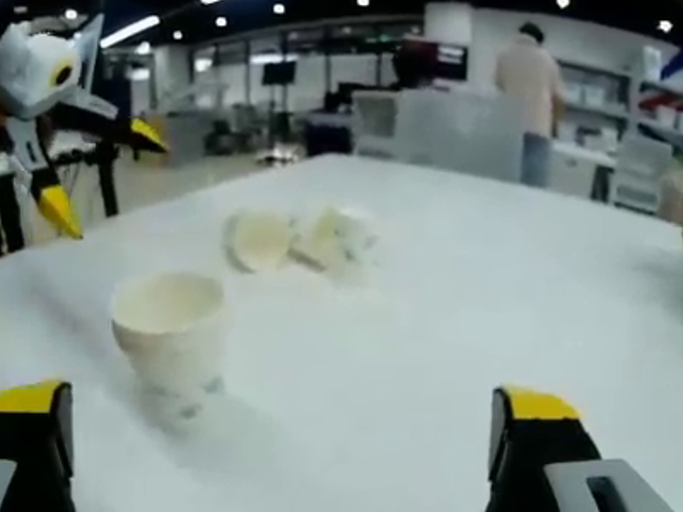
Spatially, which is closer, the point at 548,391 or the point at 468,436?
the point at 468,436

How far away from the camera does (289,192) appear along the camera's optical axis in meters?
0.80

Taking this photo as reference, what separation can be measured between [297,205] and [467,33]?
5.15 m

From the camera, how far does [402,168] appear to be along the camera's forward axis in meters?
1.14

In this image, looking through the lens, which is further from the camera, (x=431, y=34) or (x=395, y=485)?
(x=431, y=34)

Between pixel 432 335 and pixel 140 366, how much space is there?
10.41 inches

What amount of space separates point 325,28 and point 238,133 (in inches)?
91.97

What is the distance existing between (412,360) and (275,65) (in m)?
5.07

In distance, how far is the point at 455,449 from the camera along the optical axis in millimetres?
221

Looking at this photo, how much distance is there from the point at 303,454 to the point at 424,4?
5948mm

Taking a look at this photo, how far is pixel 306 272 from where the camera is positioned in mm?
456

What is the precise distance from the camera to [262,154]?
5.42 meters

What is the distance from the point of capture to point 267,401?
0.26 metres

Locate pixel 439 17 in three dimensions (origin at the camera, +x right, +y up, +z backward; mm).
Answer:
(1623, 3441, -4401)

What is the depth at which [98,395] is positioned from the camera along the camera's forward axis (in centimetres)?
22.7

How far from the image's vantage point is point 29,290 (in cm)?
33.7

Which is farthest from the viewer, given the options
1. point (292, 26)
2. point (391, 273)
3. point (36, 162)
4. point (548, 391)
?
point (292, 26)

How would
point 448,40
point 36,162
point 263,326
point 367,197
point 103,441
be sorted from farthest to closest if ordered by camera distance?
1. point 448,40
2. point 367,197
3. point 263,326
4. point 36,162
5. point 103,441

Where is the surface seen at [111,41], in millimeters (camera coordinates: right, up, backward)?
(-3644, 3550, -4285)

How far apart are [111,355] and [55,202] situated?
0.484 feet

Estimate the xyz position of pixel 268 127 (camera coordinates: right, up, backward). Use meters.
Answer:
(-1.155, 2.128, -5.616)

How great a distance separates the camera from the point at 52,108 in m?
0.24

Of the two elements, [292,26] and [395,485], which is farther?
[292,26]
